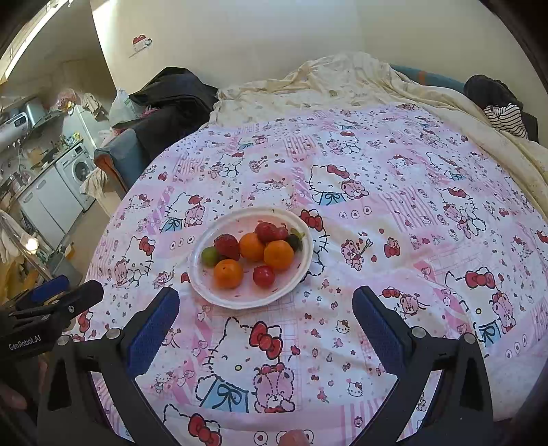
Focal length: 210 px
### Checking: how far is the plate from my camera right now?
15.3 in

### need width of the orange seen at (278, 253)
1.6 in

